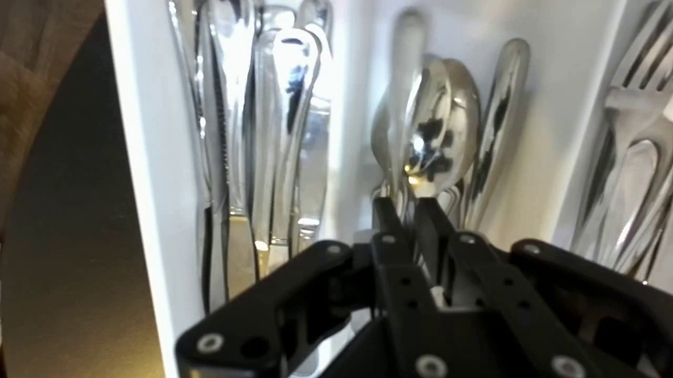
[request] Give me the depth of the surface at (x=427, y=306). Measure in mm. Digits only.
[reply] 89
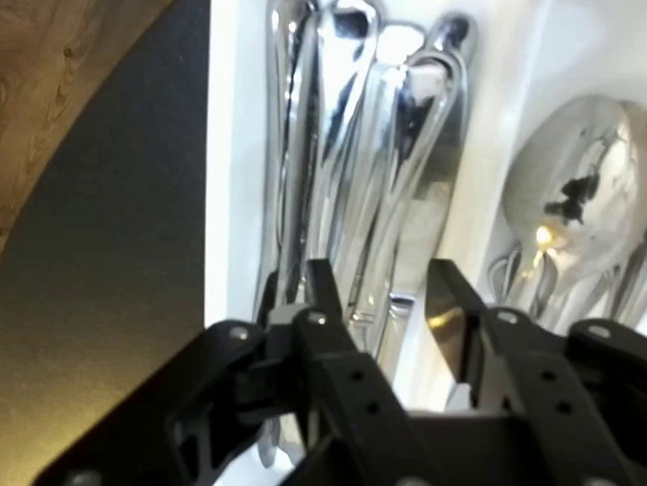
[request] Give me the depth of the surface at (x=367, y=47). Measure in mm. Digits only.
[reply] 200
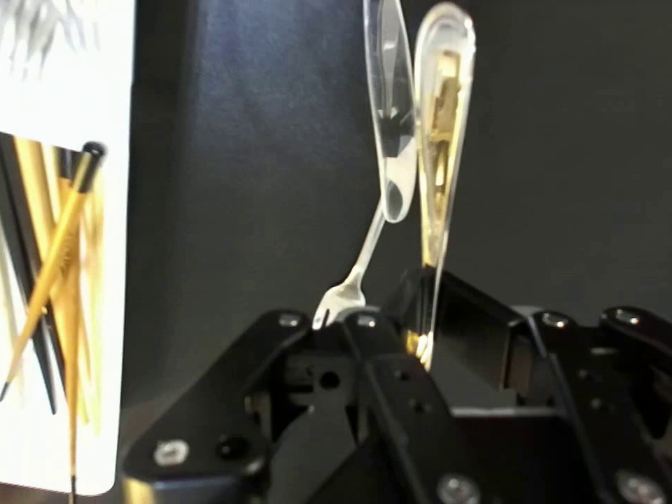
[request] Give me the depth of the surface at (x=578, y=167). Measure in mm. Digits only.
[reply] 234
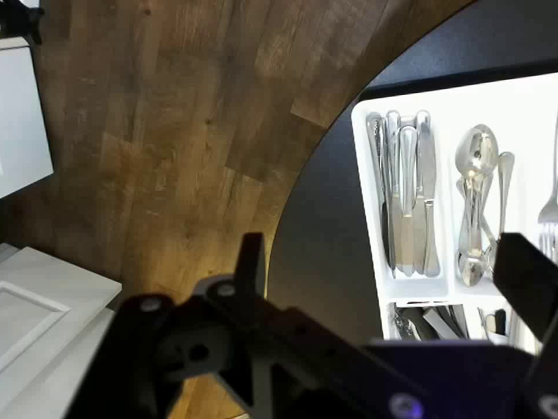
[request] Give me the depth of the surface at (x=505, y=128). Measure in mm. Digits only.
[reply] 479
